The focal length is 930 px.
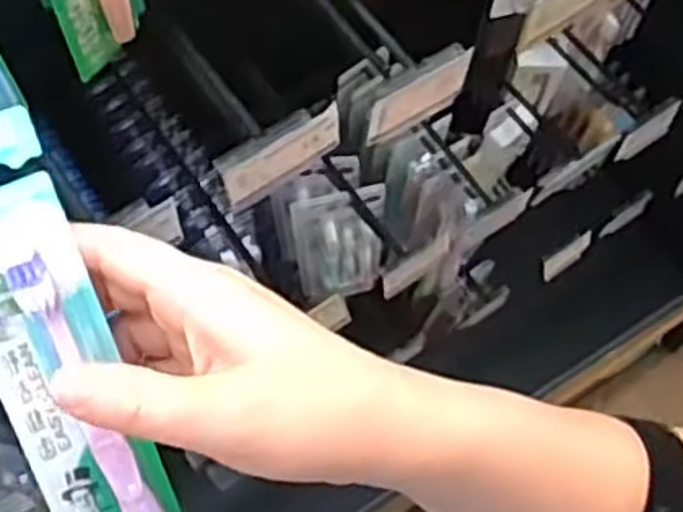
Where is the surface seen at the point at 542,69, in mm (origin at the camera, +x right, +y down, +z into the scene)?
(196, -183, 908)

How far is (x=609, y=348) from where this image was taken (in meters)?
1.563

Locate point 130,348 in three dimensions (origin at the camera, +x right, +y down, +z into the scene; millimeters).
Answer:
(-79, 34, 348)

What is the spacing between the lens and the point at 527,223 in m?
1.393

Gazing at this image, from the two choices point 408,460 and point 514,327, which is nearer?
point 408,460

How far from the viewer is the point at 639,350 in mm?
1586

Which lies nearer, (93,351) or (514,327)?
(93,351)

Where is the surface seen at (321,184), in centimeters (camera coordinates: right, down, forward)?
(-1.9, -6.5, 83.9)

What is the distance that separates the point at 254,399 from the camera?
0.947 feet

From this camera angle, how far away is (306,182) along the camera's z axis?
0.839 meters

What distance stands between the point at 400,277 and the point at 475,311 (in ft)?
1.244

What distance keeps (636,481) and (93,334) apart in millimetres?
203

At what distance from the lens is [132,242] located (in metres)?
0.316

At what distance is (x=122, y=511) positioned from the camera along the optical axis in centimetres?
33.7

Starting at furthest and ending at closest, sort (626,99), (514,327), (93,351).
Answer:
(514,327) > (626,99) > (93,351)

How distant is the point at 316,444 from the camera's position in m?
0.294

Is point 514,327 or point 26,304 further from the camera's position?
point 514,327

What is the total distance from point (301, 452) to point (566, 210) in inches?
44.28

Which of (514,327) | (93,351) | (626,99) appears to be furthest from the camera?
(514,327)

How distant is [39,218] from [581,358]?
4.527 feet

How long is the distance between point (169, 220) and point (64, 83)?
425 mm

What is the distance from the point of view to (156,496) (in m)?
0.338

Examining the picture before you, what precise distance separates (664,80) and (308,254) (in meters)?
0.548
